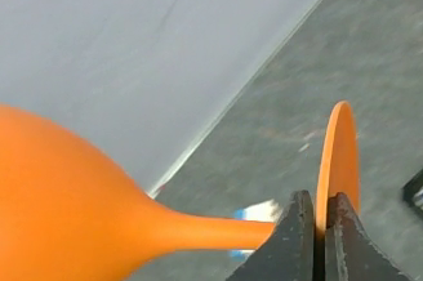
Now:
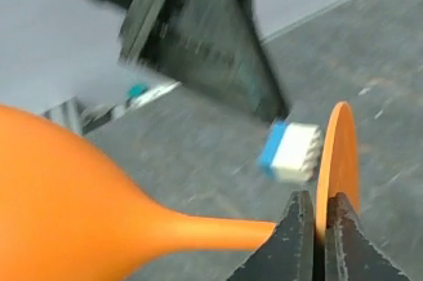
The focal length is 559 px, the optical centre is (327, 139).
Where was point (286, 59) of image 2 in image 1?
[228, 147]
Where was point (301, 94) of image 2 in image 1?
[249, 174]
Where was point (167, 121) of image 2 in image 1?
hidden
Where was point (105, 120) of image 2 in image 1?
hidden
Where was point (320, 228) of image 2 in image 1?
on the gripper
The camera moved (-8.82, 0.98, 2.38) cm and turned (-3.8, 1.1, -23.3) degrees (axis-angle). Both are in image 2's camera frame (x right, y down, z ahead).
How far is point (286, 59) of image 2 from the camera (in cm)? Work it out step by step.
Match in image 1: (228, 147)
Lens distortion: small
Corrected for the turn = (228, 147) rotated by (3.8, -1.1, 23.3) degrees = (229, 69)
Parallax in x = 229 − 286 = -57 px
Pixels from centre = 229 − 327 = -98 px
Depth = (focal length × move right − pixels from centre × move ahead) ÷ parallax = (559 × (-8.82) − (-98) × 2.38) ÷ (-57) = (-4930.38 − (-233.24)) ÷ (-57) = -4697.14 ÷ (-57) = 82.4 cm
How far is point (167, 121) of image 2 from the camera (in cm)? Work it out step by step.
Match in image 1: hidden, so can't triangulate
Depth by eye ≈ 80.5 cm
